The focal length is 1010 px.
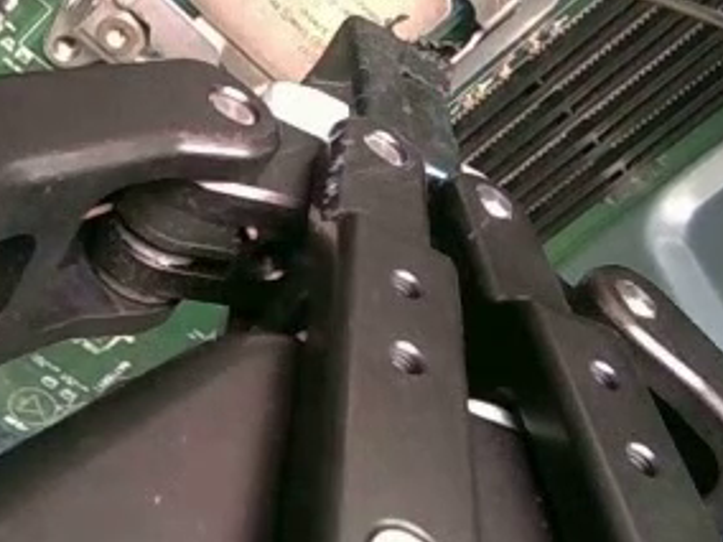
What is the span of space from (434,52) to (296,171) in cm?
9.8

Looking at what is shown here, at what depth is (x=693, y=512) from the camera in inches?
3.44

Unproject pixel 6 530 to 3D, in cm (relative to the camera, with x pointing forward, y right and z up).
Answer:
(6.4, -2.2, -1.6)

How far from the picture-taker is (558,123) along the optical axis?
221 millimetres

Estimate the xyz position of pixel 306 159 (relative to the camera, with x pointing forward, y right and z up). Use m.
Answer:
(0.123, -0.007, 0.014)

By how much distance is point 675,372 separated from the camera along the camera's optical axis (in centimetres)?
11.5

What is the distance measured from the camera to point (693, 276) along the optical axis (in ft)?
0.72

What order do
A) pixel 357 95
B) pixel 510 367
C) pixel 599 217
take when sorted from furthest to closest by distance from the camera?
pixel 599 217, pixel 357 95, pixel 510 367

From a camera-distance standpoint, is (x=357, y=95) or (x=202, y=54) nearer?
(x=357, y=95)

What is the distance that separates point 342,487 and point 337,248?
3.3 centimetres

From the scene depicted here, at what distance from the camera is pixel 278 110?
131mm

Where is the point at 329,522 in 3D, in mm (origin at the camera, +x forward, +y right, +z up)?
(68, -2, -16)

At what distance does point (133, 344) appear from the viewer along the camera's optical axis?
0.831ft

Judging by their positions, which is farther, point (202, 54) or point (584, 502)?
point (202, 54)

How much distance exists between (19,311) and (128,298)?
1.6 cm

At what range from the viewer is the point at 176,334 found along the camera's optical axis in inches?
9.85

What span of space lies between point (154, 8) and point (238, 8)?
1.7 centimetres

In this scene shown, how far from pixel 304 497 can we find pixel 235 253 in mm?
48

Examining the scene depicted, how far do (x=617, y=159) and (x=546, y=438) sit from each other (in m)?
0.15

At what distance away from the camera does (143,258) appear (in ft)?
0.37

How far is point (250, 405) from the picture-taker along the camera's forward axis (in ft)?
0.27

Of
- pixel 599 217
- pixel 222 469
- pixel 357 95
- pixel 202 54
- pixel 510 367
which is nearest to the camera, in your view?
pixel 222 469

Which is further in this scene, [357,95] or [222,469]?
[357,95]
